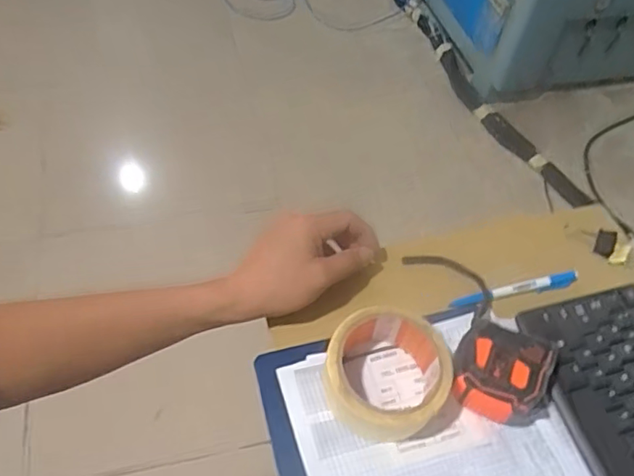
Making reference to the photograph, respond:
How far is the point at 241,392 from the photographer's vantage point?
1.494 meters

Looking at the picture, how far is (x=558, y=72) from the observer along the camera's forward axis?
2312mm

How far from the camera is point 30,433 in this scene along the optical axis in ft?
4.730

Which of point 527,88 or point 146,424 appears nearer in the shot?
point 146,424

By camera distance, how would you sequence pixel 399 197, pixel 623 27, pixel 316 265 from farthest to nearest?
pixel 399 197
pixel 623 27
pixel 316 265

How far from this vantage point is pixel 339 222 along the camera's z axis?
1.689ft

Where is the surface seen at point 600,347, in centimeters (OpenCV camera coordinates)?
(25.3, 9.8, 49.3)

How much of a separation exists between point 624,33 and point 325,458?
2.350m

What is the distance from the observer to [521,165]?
89.45 inches

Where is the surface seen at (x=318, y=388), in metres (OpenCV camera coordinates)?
(0.001, 0.128, 0.470)

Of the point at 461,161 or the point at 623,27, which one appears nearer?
the point at 623,27

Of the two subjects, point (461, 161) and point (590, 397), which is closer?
point (590, 397)

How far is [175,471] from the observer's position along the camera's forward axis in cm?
148.8

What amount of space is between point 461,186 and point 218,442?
5.293ft

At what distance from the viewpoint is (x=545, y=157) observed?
7.124ft

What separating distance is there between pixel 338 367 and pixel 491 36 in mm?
2202

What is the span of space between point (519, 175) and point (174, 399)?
161.6 cm

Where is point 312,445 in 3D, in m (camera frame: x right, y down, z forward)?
(-0.004, 0.165, 0.437)

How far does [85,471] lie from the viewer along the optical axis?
4.808 feet

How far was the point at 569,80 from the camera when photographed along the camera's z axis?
2.360m

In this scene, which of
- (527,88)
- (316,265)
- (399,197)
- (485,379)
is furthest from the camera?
(399,197)

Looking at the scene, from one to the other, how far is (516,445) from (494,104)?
2.182 m

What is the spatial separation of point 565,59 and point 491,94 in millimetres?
315
